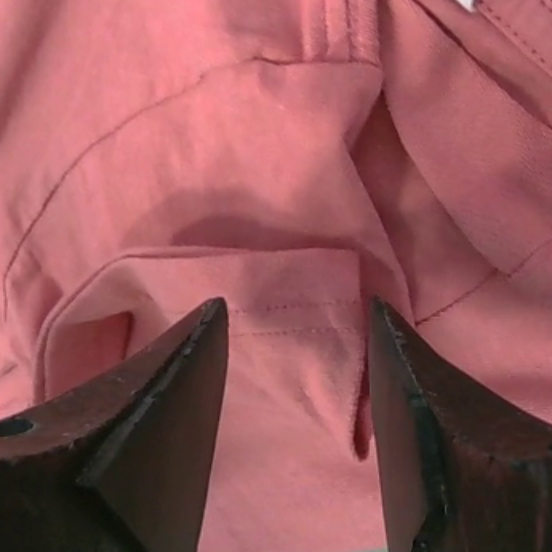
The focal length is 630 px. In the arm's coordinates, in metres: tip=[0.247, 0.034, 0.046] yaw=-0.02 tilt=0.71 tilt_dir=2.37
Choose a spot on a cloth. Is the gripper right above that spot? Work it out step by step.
Cloth: pixel (37, 183)
Where the gripper would land: (319, 296)
Offset right in the picture ≈ -0.135 m
Offset up in the picture ≈ 0.000 m
Picture right, in the arm's axes = (cos(yaw), sin(yaw)) = (cos(-0.02), sin(-0.02)) = (1.000, -0.020)
Picture up, in the arm's axes = (-sin(yaw), cos(yaw)) = (0.020, 1.000)
Move = offset right × picture right + offset up × picture up = -0.135 × (1.000, -0.020) + 0.000 × (0.020, 1.000) = (-0.135, 0.003) m
New position = tip + move = (0.247, 0.034) + (-0.135, 0.003) = (0.112, 0.037) m
Distance to move = √((-0.135)² + 0.003²) = 0.135 m
Lined up (within 0.02 m)? 0.135 ≥ 0.02, so no
